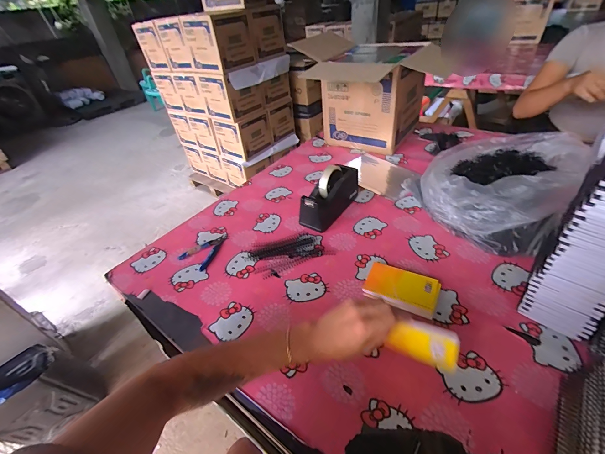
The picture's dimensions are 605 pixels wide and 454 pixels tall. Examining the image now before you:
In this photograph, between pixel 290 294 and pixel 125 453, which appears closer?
pixel 125 453

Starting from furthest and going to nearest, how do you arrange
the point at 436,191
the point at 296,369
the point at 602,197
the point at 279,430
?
the point at 436,191, the point at 296,369, the point at 279,430, the point at 602,197

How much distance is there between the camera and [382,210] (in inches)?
31.43

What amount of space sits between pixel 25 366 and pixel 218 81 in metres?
1.838

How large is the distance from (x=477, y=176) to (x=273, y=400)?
2.098 feet

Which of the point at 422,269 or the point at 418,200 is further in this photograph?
the point at 418,200

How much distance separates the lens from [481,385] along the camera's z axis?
43.6 cm

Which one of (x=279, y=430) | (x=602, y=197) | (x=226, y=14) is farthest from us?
(x=226, y=14)

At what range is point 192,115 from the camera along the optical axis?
2.432 metres

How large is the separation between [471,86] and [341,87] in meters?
1.425

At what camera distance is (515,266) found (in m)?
0.599

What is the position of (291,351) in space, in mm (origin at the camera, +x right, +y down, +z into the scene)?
(-16, 176, 404)

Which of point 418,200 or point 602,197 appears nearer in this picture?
point 602,197

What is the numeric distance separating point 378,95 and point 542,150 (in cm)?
48.8

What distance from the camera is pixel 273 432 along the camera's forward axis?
41.4 centimetres

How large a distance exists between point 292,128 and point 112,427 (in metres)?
2.580

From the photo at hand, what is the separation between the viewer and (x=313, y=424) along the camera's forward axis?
1.374ft

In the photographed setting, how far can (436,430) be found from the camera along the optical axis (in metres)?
0.398

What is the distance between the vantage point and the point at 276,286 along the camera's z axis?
0.621 meters

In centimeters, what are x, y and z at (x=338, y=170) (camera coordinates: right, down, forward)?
(9.7, -15.2, 76.3)

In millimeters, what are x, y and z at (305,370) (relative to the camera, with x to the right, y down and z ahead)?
(6, 240, 477)

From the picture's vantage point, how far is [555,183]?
53.5cm

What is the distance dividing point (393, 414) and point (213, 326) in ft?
1.140
